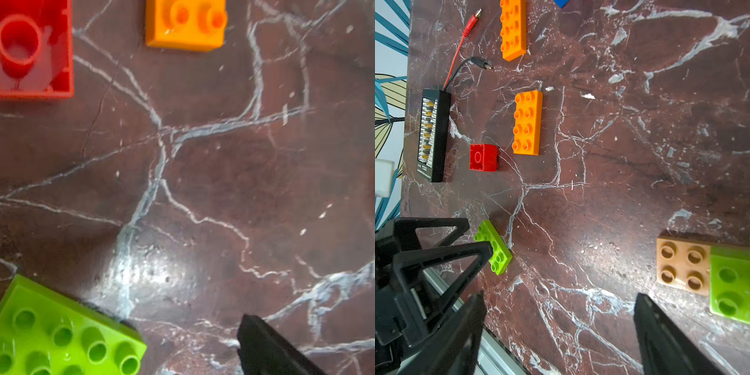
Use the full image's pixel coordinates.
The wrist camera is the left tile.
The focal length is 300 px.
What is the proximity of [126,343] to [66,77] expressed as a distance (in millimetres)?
104

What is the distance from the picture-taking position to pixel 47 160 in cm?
10.5

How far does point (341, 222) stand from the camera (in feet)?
0.673

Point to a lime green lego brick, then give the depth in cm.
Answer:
(61, 349), 10.7 cm

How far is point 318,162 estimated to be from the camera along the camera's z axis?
188 mm

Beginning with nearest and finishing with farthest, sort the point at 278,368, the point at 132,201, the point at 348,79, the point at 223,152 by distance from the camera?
the point at 278,368 → the point at 132,201 → the point at 223,152 → the point at 348,79

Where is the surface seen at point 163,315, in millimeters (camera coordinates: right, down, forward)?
(-13, 56, 148)

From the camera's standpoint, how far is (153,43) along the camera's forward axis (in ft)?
0.390

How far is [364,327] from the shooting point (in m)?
0.232

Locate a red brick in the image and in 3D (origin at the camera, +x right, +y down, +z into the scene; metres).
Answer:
[17,35], at (-0.052, -0.045, 0.079)

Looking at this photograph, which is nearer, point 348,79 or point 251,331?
point 251,331

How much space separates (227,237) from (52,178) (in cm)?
9.1

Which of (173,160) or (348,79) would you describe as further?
(348,79)

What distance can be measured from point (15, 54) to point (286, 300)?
0.179m

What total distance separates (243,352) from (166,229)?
0.173 ft

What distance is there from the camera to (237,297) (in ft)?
0.562

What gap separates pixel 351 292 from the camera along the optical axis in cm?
22.0

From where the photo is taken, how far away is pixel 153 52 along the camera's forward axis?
0.123 m

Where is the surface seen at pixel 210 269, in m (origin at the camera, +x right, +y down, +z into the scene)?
(0.009, 0.037, 0.159)
